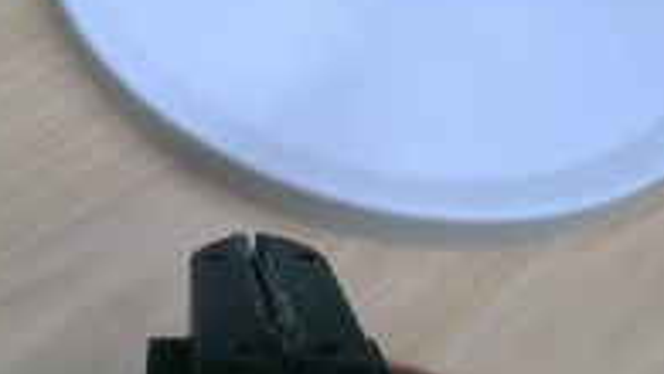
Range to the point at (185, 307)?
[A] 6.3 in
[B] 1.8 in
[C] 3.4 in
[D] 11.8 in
[A] 6.3 in
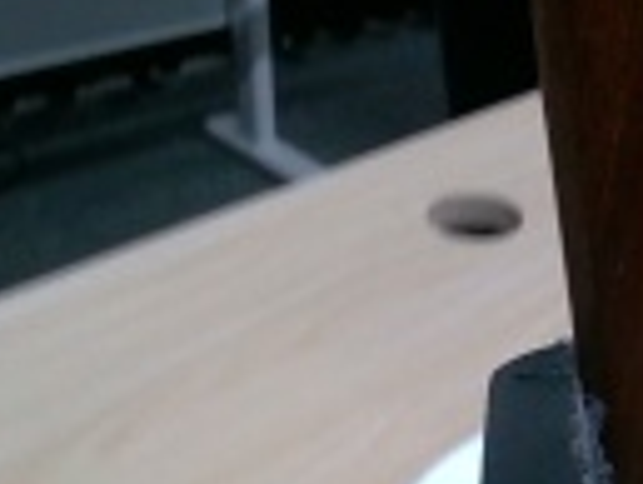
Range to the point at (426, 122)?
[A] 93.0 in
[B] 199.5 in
[A] 93.0 in
